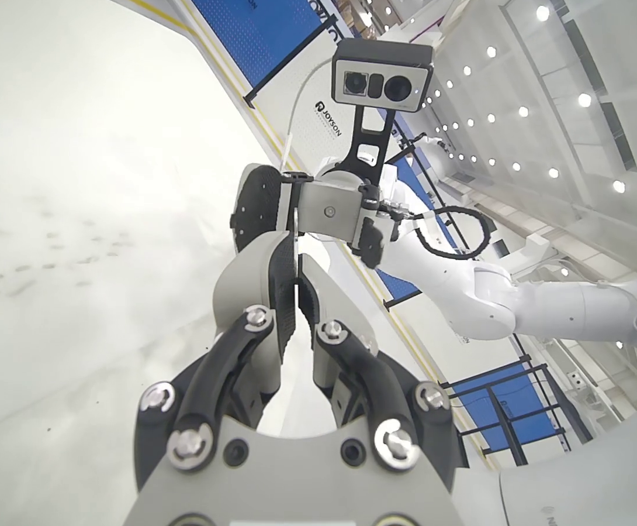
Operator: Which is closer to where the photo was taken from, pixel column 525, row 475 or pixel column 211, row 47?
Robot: Pixel column 525, row 475
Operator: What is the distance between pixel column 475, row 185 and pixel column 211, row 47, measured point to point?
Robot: 5672 millimetres
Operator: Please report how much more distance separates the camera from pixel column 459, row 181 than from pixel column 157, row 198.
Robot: 5915 millimetres
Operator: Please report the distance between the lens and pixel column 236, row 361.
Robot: 78 millimetres
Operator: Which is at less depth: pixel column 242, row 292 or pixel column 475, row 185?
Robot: Pixel column 242, row 292
